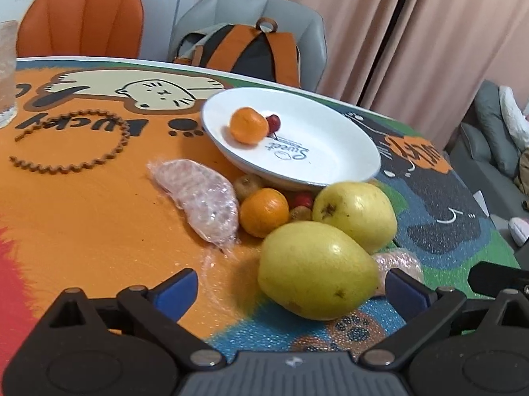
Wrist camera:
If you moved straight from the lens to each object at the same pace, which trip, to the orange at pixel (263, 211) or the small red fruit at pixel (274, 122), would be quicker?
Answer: the orange
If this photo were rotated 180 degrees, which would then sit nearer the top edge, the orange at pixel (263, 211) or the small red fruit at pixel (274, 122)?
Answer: the orange
